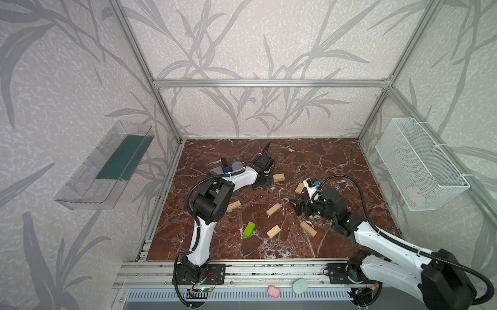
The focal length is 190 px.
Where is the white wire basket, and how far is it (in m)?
(418, 179), 0.803 m
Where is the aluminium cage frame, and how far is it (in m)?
(483, 185), 0.587 m
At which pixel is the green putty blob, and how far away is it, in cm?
(300, 286), 70.7 cm
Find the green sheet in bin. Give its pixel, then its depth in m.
(124, 160), 0.651 m
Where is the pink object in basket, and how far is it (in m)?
(412, 193), 0.767 m
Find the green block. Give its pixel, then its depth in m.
(249, 227), 0.854 m
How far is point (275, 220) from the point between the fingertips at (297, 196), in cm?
16.9
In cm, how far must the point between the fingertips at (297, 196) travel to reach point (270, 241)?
23.2
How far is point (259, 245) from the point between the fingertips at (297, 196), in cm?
26.8
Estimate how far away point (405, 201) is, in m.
0.743
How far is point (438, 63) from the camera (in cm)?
73.3
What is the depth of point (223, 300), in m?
0.704
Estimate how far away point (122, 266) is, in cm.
78.0
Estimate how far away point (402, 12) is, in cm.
76.1
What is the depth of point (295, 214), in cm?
91.3
